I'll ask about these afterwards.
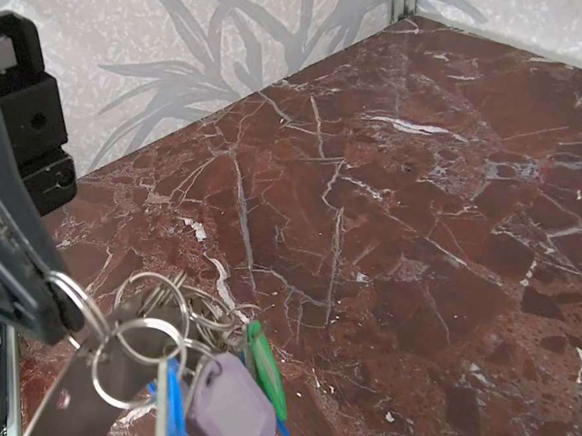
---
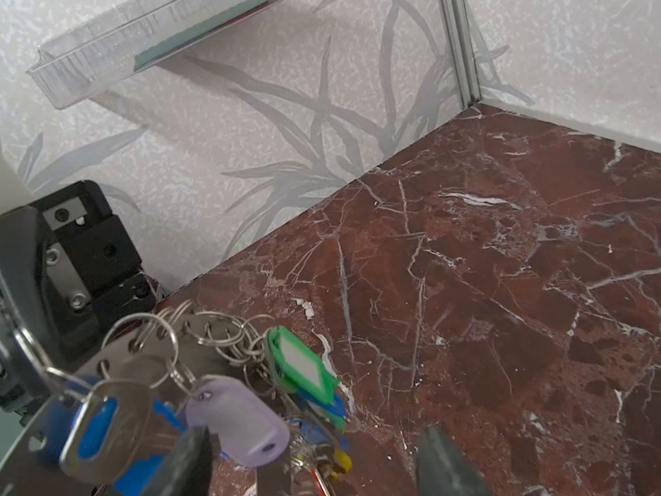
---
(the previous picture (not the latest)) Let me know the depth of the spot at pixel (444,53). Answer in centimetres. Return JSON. {"estimate_cm": 70.4}
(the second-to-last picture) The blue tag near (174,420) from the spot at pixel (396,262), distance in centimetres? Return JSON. {"estimate_cm": 38.8}
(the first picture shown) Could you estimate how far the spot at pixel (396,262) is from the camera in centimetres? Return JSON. {"estimate_cm": 45.7}
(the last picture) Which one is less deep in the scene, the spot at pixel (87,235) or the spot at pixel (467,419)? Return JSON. {"estimate": "spot at pixel (87,235)"}
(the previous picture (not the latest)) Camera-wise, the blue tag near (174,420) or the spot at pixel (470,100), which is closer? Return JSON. {"estimate": "blue tag near (174,420)"}
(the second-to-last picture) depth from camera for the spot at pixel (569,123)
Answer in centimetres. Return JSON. {"estimate_cm": 56.5}
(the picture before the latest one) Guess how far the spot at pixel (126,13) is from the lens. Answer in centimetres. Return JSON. {"estimate_cm": 62.2}
